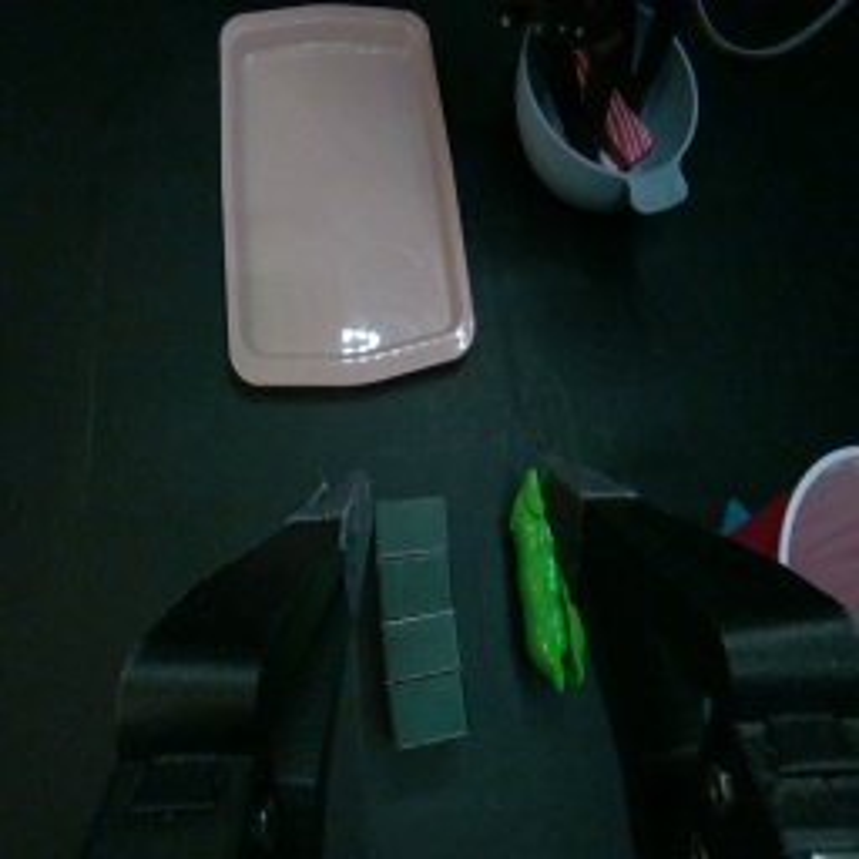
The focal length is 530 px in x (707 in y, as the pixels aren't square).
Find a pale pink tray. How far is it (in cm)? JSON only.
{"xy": [340, 192], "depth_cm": 32.2}
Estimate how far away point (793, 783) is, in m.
0.067
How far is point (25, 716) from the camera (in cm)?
22.5
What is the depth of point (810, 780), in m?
0.067
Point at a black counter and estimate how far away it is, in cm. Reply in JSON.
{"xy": [139, 471], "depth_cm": 26.1}
